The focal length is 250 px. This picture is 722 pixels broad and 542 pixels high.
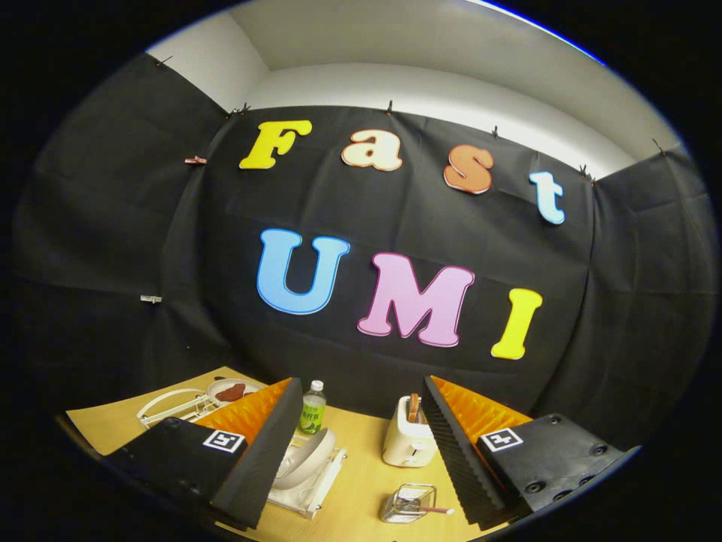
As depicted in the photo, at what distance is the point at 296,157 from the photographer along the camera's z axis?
902 millimetres

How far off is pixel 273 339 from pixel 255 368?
6.66 inches

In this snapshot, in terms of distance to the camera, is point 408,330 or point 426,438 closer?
point 426,438

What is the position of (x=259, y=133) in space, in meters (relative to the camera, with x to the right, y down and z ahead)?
(-0.495, -0.764, 0.939)

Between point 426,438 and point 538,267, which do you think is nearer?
point 426,438

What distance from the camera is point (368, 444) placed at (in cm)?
50.7

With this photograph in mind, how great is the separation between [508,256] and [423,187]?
436 millimetres

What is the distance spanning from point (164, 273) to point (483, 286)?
1293mm

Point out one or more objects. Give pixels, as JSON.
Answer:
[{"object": "wooden table", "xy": [361, 497]}]

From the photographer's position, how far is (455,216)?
32.90 inches

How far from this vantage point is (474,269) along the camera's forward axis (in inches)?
31.79

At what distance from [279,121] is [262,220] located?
64.3 cm

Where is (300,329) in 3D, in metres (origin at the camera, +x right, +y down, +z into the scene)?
(-0.205, 0.224, 0.792)

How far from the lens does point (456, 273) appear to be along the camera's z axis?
80.5 cm

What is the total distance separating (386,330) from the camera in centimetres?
78.3

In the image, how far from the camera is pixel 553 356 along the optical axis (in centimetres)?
74.6

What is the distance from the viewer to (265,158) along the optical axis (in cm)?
92.4

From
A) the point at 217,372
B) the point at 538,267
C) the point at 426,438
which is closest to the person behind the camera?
the point at 426,438
